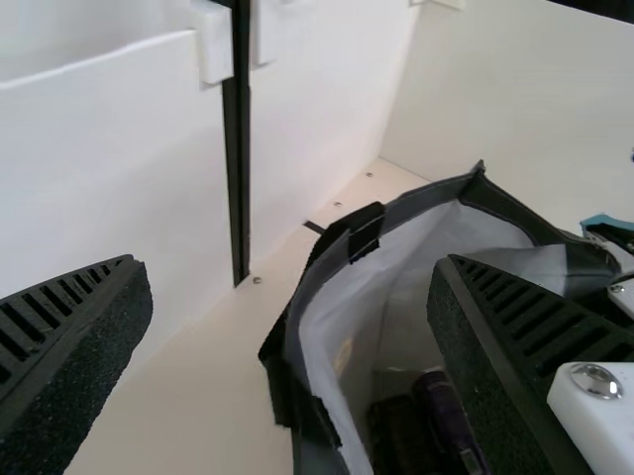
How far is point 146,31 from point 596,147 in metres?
0.712

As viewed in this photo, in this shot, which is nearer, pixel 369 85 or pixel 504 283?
pixel 504 283

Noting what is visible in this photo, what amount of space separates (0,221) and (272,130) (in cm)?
31.4

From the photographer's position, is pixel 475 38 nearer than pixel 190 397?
No

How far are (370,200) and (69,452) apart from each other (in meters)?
0.773

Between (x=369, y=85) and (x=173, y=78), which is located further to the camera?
(x=369, y=85)

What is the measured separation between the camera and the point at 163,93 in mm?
331

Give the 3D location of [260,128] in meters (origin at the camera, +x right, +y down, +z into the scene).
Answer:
(-0.071, -0.128, 0.479)

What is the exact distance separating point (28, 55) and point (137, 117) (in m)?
0.107

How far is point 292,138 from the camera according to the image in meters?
0.558

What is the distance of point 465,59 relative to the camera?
0.708 metres

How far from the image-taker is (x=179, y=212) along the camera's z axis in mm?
426

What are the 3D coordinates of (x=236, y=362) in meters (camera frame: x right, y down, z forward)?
(-0.113, 0.183, 0.539)

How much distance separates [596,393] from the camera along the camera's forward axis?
0.060m

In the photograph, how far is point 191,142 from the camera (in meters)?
0.391

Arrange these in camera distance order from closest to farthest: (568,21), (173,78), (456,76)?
(173,78) → (568,21) → (456,76)

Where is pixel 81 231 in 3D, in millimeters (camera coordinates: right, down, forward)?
(-202, 0, 329)

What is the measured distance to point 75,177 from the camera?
11.83 inches

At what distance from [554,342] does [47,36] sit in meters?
0.416

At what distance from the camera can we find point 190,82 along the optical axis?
1.145 feet

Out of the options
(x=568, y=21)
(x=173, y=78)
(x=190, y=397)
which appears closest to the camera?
(x=173, y=78)

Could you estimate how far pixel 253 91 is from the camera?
43.0 centimetres

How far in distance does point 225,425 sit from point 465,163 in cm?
67.5
